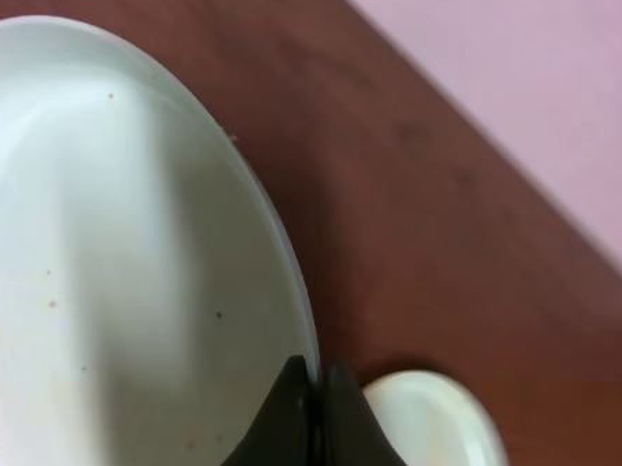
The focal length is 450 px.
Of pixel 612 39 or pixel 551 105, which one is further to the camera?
pixel 551 105

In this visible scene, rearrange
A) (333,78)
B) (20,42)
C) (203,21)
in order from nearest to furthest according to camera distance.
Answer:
1. (20,42)
2. (203,21)
3. (333,78)

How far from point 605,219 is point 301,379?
60.4cm

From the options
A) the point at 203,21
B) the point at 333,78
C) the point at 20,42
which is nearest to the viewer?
the point at 20,42

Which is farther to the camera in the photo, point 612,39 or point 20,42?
point 612,39

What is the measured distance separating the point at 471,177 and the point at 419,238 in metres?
0.107

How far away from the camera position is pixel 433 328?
0.386 m

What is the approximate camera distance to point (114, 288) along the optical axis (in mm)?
125

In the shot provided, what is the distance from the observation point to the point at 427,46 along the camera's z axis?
43.9 cm

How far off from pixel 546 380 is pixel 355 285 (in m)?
0.241

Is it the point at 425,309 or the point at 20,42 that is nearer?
the point at 20,42

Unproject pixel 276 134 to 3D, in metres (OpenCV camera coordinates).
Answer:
(-0.027, -0.077, 0.351)

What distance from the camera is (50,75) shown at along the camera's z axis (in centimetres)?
11.9

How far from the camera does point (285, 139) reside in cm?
35.4

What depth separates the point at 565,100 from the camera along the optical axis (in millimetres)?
446

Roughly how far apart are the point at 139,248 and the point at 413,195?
0.326 m

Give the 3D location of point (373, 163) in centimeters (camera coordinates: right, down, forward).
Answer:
(5.5, -6.1, 39.6)

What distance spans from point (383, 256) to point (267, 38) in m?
0.204

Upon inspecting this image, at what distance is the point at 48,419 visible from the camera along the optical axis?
135 millimetres

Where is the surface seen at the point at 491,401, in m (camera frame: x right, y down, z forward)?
(0.161, 0.149, 0.400)

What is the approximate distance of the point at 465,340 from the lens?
0.402 metres

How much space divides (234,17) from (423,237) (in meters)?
0.244

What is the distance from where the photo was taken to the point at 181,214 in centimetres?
11.5
